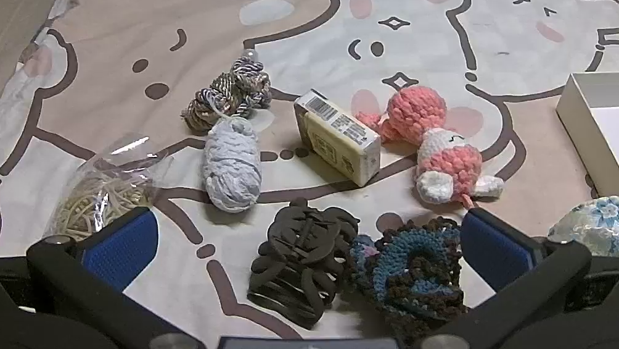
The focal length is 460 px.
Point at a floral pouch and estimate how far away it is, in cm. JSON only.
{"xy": [603, 220], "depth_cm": 30.0}
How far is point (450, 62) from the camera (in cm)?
49.7
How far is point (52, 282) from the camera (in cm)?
7.6
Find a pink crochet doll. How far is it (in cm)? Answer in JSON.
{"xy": [434, 140], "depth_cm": 36.3}
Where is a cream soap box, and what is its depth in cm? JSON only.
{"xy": [336, 138], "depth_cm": 36.0}
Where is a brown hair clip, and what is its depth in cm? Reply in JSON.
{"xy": [301, 259], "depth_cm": 29.1}
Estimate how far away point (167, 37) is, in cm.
51.8
